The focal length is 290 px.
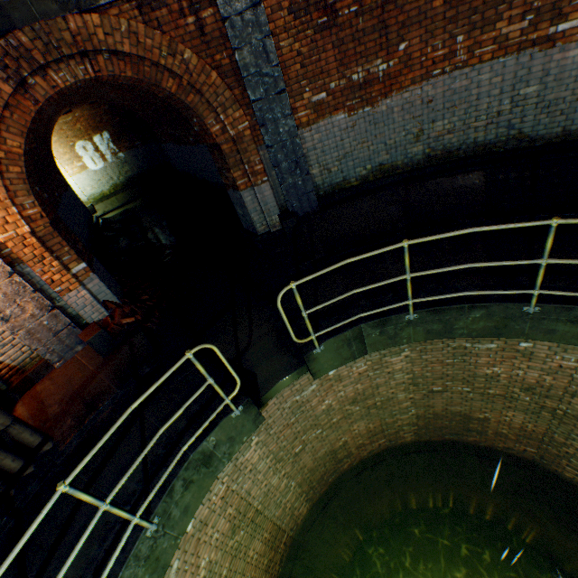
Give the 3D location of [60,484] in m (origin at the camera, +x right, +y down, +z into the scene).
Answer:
(-1.89, 1.61, 2.38)

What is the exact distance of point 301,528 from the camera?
6.94m

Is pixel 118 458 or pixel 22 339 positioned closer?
pixel 118 458

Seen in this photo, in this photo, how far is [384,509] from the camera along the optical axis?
1002 cm

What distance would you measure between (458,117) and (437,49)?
3.94 ft

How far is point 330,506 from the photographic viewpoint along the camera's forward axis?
7660 millimetres

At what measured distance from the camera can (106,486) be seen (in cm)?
360

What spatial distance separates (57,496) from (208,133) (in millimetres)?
5770

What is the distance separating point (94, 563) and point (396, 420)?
5864mm

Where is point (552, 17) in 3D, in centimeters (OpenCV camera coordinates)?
(387, -399, 425)

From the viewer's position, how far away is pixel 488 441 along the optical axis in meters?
6.76

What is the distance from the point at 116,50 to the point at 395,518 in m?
15.0

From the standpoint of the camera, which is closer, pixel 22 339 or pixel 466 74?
pixel 22 339

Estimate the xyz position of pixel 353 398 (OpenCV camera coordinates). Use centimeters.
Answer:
(132, 224, 590)

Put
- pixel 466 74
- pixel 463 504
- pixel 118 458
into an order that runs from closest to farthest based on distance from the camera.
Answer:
pixel 118 458 < pixel 466 74 < pixel 463 504

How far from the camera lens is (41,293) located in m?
4.88

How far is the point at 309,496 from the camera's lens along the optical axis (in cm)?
686

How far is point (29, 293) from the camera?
4605 mm

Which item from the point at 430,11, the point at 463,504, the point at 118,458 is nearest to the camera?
the point at 118,458

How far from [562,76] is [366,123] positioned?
303 cm

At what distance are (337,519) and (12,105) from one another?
11.4 m

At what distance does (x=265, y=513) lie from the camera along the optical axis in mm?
5641

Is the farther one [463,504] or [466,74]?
[463,504]
